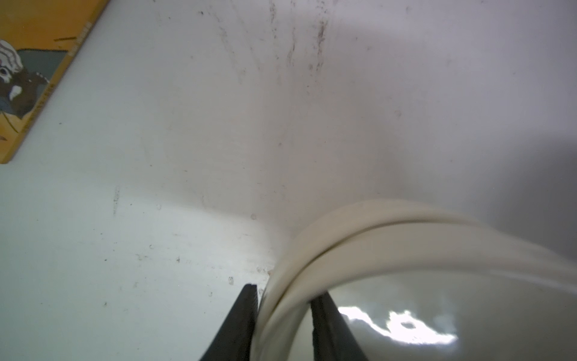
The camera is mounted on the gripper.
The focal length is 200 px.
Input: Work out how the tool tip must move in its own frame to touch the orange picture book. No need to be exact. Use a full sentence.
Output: To touch the orange picture book, the robot must shift its gripper 0.13 m to the left, 0.11 m up and 0.07 m forward.
